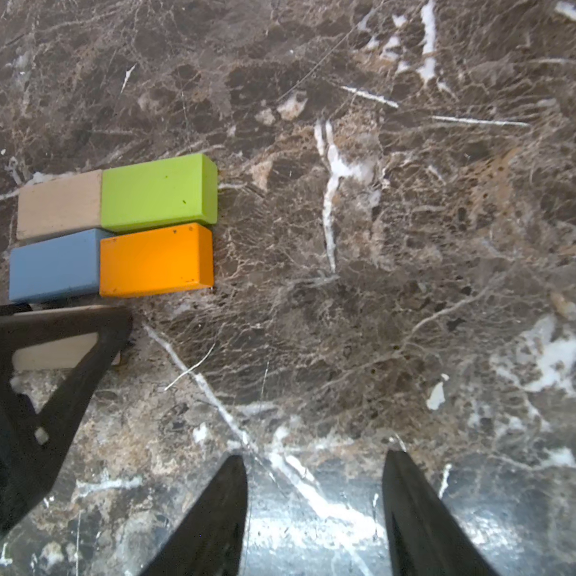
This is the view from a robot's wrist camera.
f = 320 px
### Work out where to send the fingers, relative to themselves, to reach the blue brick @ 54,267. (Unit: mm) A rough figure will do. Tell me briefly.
Shift 143mm left, 18mm up and 96mm forward.

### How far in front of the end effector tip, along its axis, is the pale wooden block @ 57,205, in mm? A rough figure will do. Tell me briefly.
Still 115mm.

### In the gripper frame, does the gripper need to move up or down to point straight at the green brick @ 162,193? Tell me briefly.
The gripper should go up.

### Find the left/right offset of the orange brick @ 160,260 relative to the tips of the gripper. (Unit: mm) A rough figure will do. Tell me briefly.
Around 78mm left.

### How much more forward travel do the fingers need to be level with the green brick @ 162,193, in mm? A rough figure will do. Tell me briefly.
101mm.

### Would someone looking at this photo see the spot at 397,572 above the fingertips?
No.

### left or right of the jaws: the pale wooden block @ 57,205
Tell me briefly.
I'd say left.

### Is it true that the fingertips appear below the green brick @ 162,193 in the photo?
Yes.

